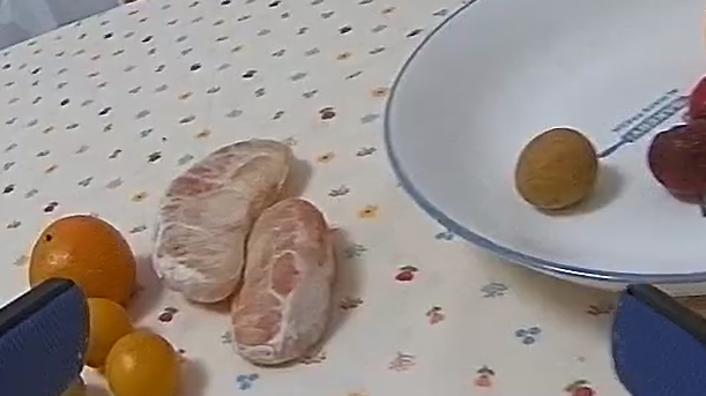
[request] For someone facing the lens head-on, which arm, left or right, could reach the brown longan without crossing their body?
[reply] left
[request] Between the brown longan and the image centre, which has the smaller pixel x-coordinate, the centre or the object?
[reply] the centre
